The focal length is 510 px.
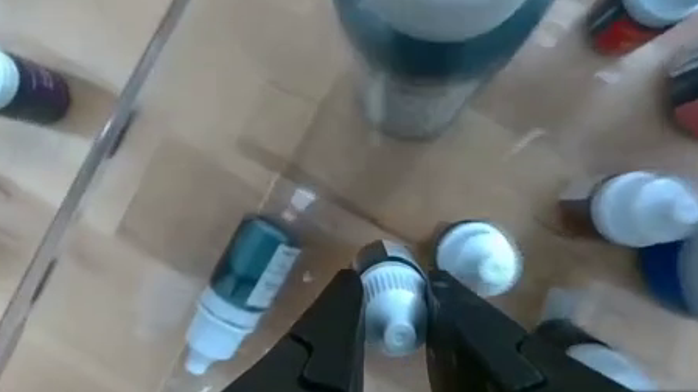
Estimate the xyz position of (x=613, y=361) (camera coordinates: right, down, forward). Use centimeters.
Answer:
(6.4, 4.0, 12.1)

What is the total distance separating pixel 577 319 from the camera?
0.15 meters

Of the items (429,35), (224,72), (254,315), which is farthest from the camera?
(224,72)

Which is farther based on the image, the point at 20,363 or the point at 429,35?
the point at 20,363

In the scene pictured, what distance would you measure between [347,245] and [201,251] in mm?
47

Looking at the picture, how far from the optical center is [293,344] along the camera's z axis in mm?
71

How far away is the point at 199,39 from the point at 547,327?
14.1 cm

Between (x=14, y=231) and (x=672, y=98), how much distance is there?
212mm

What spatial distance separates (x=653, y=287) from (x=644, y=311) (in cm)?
1.1

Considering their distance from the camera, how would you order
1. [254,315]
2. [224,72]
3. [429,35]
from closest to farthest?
[429,35] → [254,315] → [224,72]

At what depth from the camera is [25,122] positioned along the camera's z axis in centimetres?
15.2

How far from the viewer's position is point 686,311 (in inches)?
5.48

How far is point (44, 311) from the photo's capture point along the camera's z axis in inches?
6.44

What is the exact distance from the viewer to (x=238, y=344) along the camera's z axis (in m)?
0.14

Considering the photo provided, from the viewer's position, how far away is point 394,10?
0.221 ft

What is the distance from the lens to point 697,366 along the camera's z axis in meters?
0.15

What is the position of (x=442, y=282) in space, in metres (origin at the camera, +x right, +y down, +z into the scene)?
(0.018, 0.017, 0.097)

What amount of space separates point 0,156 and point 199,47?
0.249ft

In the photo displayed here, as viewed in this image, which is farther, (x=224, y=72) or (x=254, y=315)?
(x=224, y=72)

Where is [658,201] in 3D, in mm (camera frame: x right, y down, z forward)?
(66, 1, 107)

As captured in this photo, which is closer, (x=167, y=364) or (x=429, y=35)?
(x=429, y=35)

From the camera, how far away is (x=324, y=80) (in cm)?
16.0

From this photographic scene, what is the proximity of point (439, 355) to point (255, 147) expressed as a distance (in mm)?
98
